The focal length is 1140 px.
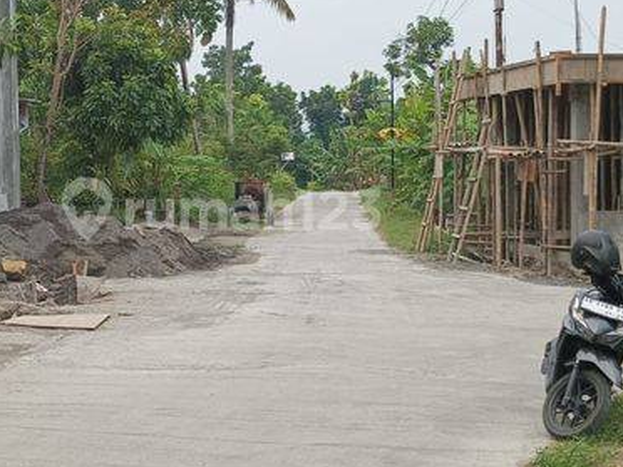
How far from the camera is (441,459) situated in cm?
677

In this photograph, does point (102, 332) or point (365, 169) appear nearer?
point (102, 332)

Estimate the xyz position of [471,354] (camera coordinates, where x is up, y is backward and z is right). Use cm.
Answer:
(-114, -1095, 150)

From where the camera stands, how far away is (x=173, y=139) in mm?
25172

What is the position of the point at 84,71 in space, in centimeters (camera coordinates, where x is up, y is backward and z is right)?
(345, -2381, -481)

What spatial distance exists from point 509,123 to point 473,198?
5.27ft

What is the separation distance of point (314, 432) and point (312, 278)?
34.2ft

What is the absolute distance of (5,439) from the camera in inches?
270

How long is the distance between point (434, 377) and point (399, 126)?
28305 mm

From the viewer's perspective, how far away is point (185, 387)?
884 cm

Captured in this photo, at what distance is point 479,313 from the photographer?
45.6ft

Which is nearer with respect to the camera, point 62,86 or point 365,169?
point 62,86

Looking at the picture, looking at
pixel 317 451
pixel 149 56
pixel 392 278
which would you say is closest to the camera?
pixel 317 451

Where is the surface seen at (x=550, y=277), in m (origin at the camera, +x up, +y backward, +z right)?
(-0.68, -18.15, 3.71)

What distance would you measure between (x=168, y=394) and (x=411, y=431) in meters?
2.02

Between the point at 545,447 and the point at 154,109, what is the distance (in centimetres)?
1768

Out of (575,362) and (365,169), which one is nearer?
(575,362)

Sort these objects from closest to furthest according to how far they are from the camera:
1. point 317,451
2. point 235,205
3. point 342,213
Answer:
point 317,451 → point 235,205 → point 342,213

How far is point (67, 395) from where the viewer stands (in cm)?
833

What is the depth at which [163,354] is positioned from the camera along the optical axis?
1059cm

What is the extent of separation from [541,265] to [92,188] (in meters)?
10.6

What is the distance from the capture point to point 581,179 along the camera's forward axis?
696 inches

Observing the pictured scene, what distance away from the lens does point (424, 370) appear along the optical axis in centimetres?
996
